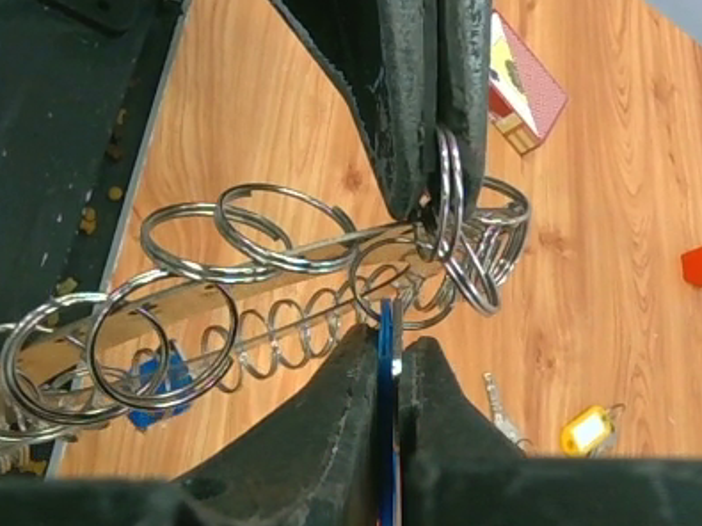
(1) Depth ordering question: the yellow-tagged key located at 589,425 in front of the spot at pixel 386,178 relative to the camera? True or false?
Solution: False
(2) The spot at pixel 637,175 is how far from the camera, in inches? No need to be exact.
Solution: 24
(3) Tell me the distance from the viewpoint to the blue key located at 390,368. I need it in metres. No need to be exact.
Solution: 0.12
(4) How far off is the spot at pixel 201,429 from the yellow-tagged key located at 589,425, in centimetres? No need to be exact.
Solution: 26
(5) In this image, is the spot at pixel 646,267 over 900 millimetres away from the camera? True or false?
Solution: False
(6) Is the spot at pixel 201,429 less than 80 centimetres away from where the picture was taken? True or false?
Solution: True
